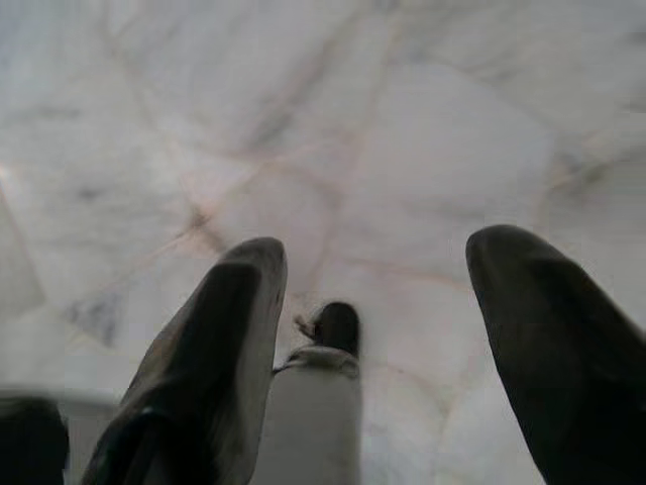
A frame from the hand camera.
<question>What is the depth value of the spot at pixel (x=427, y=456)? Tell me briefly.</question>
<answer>Approximately 60.7 centimeters.</answer>
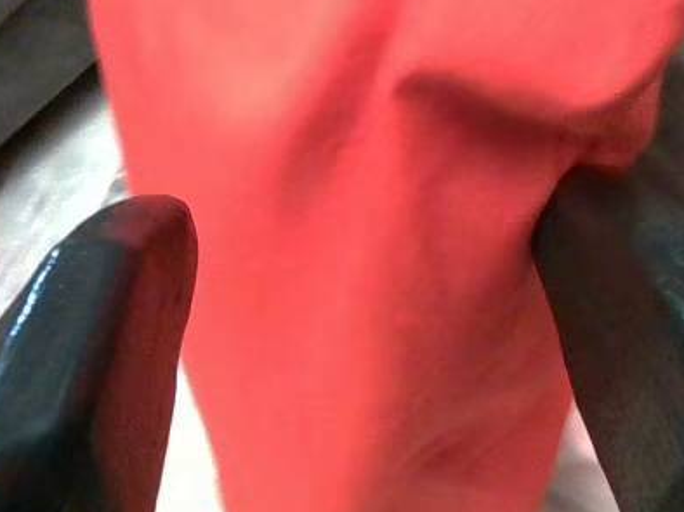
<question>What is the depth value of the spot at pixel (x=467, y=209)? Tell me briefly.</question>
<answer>Approximately 9.3 centimeters.</answer>
